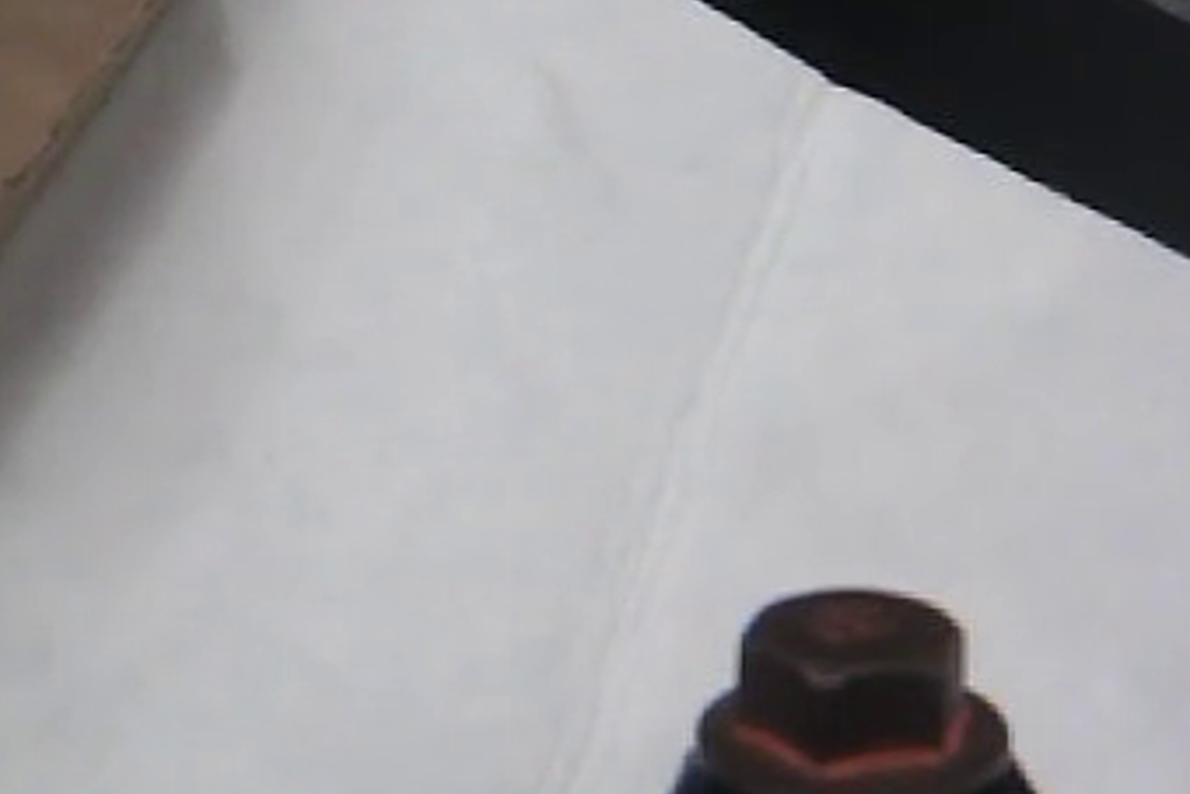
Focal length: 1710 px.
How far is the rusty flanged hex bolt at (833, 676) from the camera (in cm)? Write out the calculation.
Real span ≈ 1.5 cm
Edge pixels: (740, 676), (960, 676)
Apparent span = 960 - 740 = 220 px
Depth = focal length × real span / apparent span = 1710 × 1.5 / 220 = 11.7 cm
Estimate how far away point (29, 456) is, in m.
0.331
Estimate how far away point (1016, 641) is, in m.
0.389
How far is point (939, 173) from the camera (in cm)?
42.8
